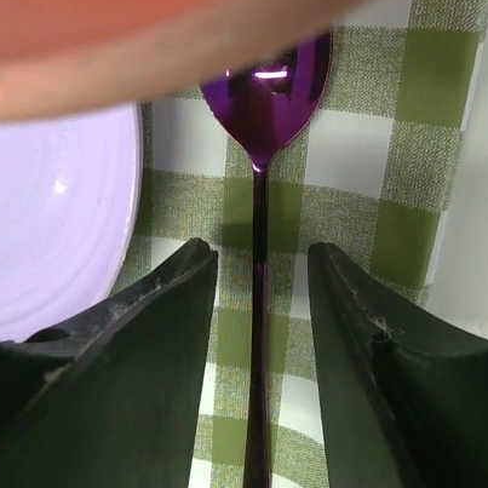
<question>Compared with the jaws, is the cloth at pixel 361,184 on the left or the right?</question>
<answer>For the cloth at pixel 361,184, it's right.</answer>
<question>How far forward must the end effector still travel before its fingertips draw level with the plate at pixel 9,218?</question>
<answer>1.8 centimeters in the pointing direction.</answer>
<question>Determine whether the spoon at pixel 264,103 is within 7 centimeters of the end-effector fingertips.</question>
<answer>yes</answer>
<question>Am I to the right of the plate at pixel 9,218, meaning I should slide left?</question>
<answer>yes</answer>
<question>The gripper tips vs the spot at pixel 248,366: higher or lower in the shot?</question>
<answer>The gripper tips are higher in the shot.</answer>
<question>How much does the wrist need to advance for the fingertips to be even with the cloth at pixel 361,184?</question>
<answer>Estimated 1.3 centimeters.</answer>
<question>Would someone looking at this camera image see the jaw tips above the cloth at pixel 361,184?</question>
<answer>No.</answer>
